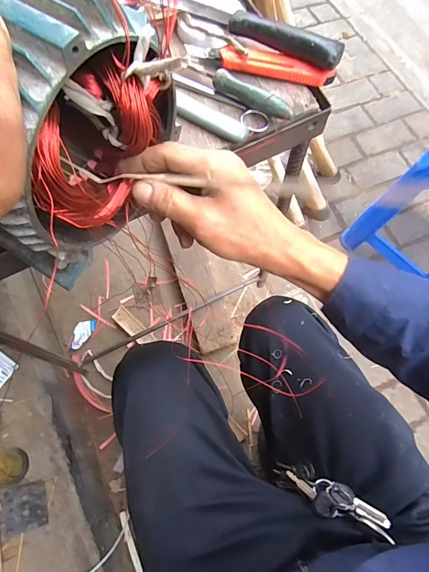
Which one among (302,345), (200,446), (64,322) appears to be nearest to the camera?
(200,446)

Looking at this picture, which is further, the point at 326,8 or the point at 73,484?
the point at 326,8

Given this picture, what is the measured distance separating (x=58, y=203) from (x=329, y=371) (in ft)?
1.347

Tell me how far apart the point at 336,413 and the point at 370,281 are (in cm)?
27.9

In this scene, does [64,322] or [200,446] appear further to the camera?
[64,322]

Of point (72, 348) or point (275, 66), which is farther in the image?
point (72, 348)

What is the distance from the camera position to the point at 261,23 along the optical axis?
0.416 meters

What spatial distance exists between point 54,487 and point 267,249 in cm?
66.5

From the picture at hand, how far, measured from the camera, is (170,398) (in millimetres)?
477

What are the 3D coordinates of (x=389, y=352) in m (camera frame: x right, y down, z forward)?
(0.145, 0.055, 0.298)

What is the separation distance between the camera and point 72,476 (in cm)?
69.2

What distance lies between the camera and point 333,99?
1565 mm

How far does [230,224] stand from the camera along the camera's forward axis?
0.272 metres

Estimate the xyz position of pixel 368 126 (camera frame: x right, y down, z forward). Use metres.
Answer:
(0.643, -0.667, 1.506)

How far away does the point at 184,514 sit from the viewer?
435 millimetres

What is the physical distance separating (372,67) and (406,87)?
0.608ft

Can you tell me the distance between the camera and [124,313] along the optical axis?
96.5cm

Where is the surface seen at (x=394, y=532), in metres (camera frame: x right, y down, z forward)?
(0.216, 0.297, 0.434)

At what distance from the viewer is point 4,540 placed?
0.645m

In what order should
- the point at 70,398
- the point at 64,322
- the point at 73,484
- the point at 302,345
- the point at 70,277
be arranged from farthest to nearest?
the point at 64,322 > the point at 70,398 > the point at 73,484 > the point at 302,345 > the point at 70,277

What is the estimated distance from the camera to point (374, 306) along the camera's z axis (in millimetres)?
280

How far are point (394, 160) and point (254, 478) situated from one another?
56.10 inches

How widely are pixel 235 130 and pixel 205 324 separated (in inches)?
22.40
